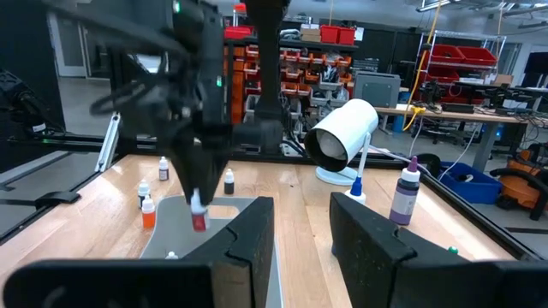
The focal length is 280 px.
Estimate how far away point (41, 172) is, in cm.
224.8
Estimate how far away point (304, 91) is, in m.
2.060
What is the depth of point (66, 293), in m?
0.036
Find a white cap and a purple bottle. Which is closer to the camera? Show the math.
White cap: at (147, 209), depth ≈ 39.0 cm
Purple bottle: at (404, 200), depth ≈ 43.8 cm
Comparison: 39.0 < 43.8
Answer: white cap
